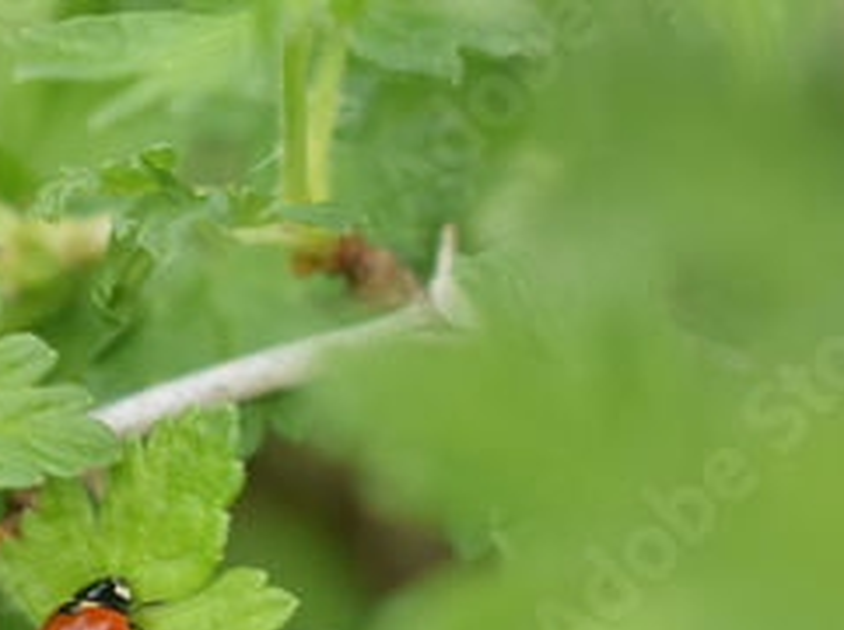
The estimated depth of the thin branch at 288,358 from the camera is 147 millimeters.
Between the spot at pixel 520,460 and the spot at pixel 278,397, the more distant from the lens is the spot at pixel 278,397.
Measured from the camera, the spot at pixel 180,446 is 136 millimeters away.
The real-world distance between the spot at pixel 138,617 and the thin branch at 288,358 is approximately 17 millimeters.
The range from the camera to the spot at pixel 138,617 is 139 millimeters.
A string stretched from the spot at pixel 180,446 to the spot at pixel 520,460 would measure 27 millimeters.
